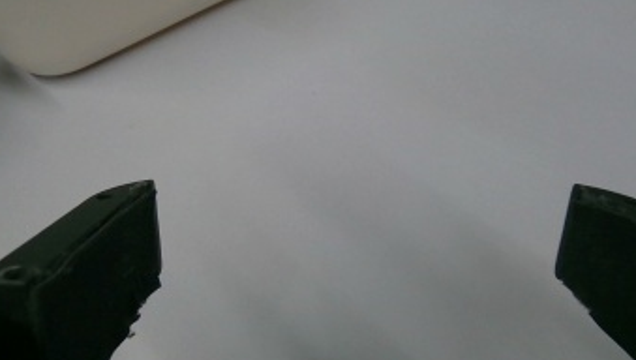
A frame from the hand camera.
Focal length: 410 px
What distance is pixel x=394, y=173 from the camera at? (Unit: centimetres) Just the number.

19.1

I want the one farther from the camera, pixel x=621, y=150 or pixel x=419, y=319.

pixel x=621, y=150

At what distance from the camera does pixel x=518, y=57 appear? (Unit: centimetres) Just the number.

23.8

How far does the camera sit from pixel x=462, y=289? (Unit: centimetres) Just the number.

15.2

Could you check which is nearer to the camera, pixel x=576, y=51 or pixel x=154, y=295?

pixel x=154, y=295

